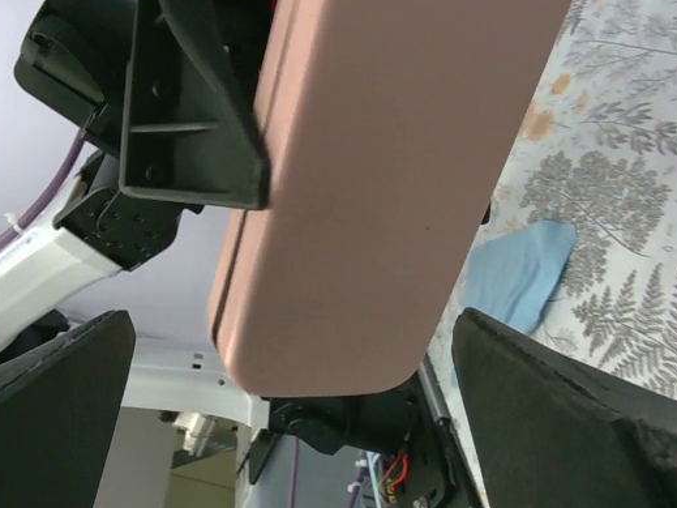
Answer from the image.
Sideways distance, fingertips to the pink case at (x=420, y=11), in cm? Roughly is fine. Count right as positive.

+3

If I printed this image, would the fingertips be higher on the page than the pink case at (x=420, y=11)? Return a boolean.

false

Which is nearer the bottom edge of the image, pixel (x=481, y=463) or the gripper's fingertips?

pixel (x=481, y=463)

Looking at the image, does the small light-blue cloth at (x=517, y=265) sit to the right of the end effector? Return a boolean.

true

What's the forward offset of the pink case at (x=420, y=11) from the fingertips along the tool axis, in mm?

48

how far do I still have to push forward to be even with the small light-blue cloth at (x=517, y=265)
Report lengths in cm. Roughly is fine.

21

